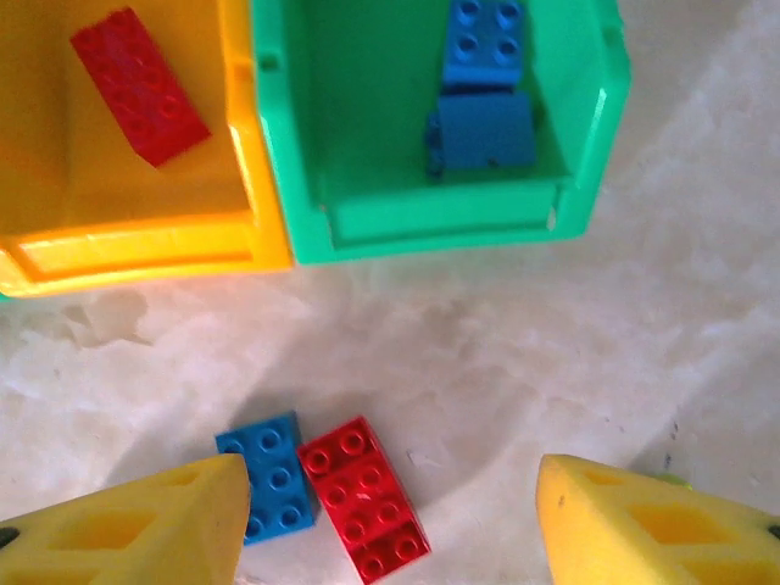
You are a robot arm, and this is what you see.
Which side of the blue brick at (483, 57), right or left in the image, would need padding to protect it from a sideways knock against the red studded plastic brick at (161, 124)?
left
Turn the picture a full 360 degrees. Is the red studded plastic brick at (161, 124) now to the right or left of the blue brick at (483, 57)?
left
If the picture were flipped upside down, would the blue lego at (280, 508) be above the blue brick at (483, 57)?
yes
